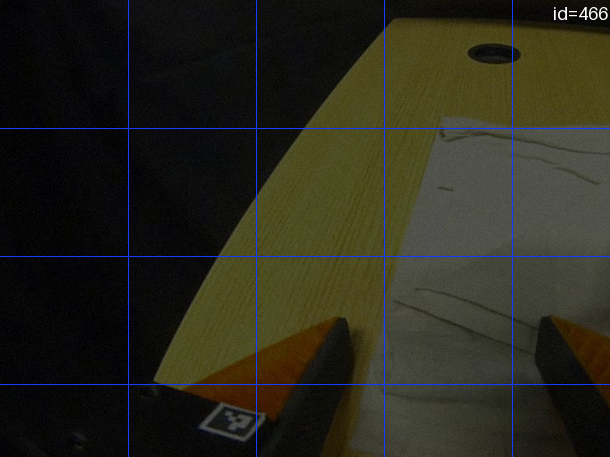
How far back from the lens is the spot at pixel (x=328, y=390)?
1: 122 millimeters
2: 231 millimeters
1

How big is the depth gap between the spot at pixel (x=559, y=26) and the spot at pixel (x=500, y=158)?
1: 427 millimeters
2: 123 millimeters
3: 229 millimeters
2

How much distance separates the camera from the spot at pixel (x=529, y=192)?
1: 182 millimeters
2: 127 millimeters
1

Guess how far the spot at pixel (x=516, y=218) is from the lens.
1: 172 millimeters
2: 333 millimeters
1

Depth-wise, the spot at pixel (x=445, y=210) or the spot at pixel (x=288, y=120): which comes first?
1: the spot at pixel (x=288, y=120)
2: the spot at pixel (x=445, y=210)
2

